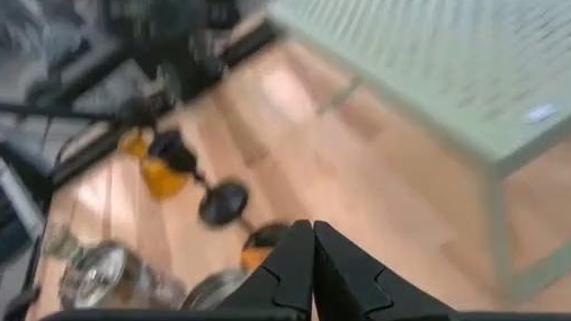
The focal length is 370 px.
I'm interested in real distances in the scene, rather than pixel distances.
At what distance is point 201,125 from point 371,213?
14.15 inches

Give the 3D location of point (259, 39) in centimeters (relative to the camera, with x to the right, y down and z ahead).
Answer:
(-4.9, -22.6, 69.4)

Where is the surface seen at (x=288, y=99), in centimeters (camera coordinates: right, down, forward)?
(0.5, -8.8, 53.8)

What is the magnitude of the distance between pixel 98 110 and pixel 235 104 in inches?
10.05

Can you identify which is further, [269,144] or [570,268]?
[269,144]

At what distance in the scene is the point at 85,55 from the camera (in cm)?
100.6

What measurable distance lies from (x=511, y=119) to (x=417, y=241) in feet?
0.55

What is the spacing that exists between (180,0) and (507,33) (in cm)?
41.9

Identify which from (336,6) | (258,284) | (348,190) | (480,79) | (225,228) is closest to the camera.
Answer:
(258,284)

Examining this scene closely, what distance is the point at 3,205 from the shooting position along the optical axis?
702mm

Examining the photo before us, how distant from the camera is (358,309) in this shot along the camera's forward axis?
59 millimetres

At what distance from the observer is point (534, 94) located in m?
0.17

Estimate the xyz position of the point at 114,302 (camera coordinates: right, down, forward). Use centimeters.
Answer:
(-14.7, 12.2, 30.6)

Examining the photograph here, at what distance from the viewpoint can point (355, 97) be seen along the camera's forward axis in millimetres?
473

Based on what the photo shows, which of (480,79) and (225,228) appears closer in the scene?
(480,79)

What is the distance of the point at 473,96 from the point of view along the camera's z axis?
18.1 centimetres

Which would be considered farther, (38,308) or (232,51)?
(232,51)

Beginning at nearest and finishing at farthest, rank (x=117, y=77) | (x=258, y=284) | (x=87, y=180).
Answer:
(x=258, y=284) < (x=87, y=180) < (x=117, y=77)

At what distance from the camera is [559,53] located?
0.581ft

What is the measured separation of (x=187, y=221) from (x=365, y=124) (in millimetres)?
248

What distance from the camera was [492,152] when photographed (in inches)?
6.09

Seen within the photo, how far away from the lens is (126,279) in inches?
12.46

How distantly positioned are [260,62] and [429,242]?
468mm
